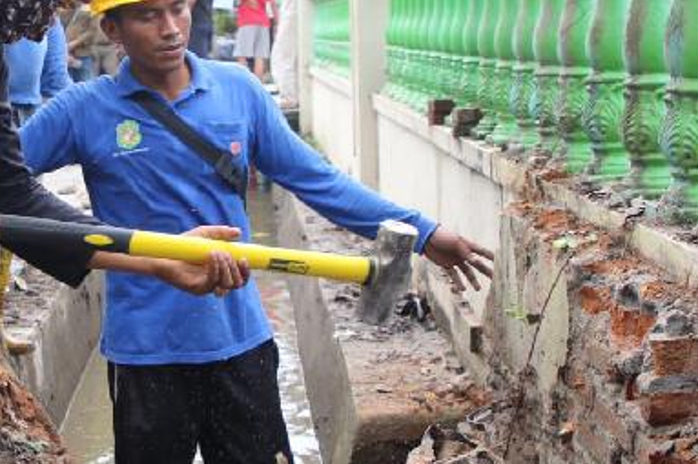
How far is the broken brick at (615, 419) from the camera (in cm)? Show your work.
Edge pixels: (595, 392), (634, 454)
Actual span ≈ 16.4 cm
Span in the image = √((634 - 595)² + (454 - 392)²) = 73 px
Focal length ≈ 1530 px
Depth = focal length · actual span / span in the image = 1530 · 16.4 / 73 = 343.7 cm
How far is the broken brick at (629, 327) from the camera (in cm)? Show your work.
Edge pixels: (609, 322), (654, 322)
Actual span ≈ 10.1 cm
Span in the image = 654 - 609 = 45 px
Depth = focal length · actual span / span in the image = 1530 · 10.1 / 45 = 343.4 cm
